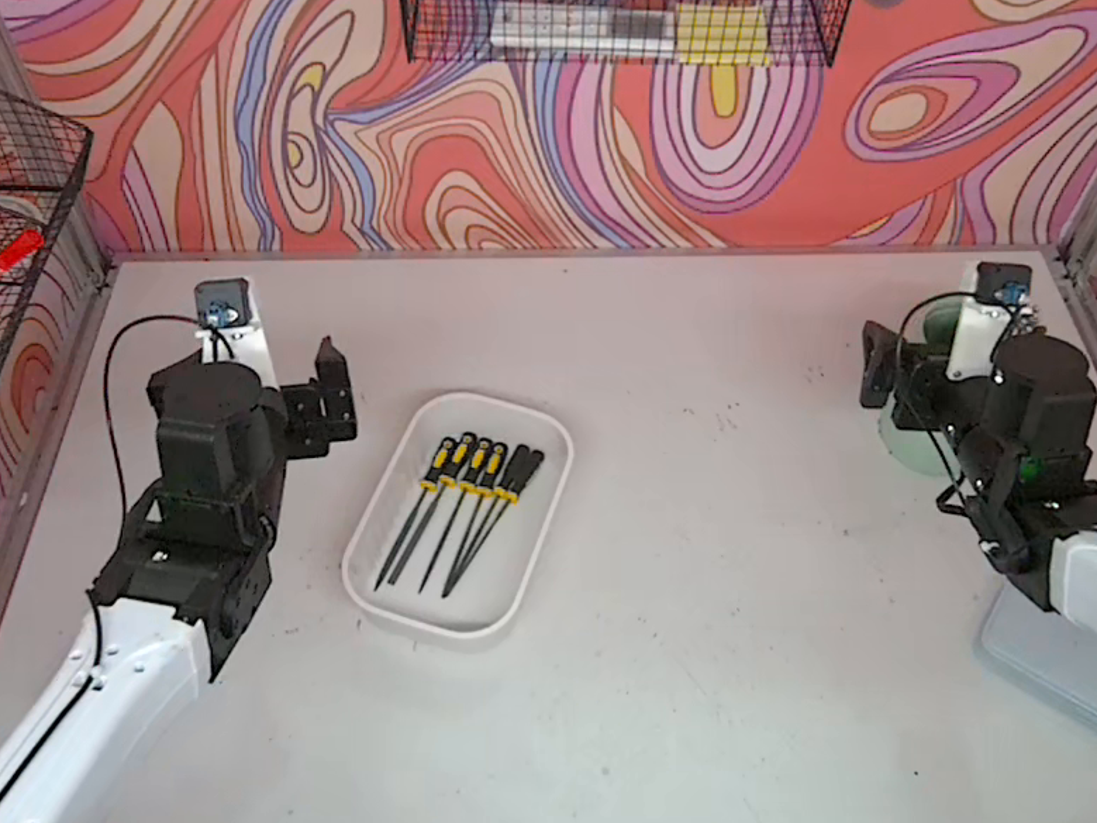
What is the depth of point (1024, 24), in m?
1.043
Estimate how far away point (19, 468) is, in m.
1.100
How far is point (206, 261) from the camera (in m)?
1.263
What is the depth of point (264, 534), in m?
0.652
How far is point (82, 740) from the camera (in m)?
0.487
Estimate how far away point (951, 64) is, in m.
1.082
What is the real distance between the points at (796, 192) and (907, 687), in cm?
57.2
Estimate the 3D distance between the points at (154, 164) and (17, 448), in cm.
34.3
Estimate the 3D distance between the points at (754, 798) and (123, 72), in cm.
92.8
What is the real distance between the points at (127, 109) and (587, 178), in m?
0.510
